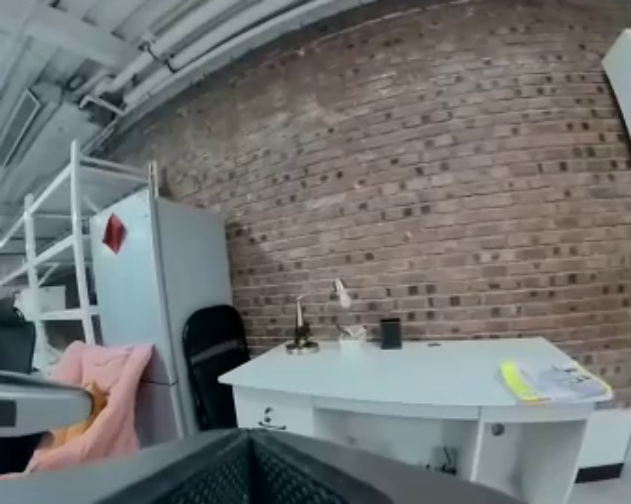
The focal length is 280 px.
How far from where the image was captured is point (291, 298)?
4.927ft

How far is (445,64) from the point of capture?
1.267m

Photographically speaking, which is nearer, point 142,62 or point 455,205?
point 455,205

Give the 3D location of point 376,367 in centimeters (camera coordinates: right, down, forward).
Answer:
(23.6, 41.4, 98.7)

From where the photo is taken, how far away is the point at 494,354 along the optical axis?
0.964 metres

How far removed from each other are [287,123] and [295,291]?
0.934 metres

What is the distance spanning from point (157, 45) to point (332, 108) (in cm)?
109.8

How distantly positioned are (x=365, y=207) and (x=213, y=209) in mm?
938

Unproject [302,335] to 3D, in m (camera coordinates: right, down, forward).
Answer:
(-0.052, 0.377, 1.240)

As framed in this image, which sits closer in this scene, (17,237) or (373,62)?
(373,62)

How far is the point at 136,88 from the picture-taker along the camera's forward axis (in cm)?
162.6

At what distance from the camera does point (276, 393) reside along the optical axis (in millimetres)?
889

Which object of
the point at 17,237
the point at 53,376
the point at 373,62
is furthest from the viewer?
the point at 17,237

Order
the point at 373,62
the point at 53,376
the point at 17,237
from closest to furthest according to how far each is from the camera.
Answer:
1. the point at 53,376
2. the point at 373,62
3. the point at 17,237

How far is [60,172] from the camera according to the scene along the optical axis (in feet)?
7.960

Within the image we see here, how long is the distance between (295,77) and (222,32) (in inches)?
19.64

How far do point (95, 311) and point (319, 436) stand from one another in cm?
130.1

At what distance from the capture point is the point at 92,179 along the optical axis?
4.701ft

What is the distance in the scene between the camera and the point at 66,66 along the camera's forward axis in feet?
4.866

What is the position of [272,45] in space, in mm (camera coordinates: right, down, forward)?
(-211, -1307, 1593)

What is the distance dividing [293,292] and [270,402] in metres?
0.679

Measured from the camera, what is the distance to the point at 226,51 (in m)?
1.596
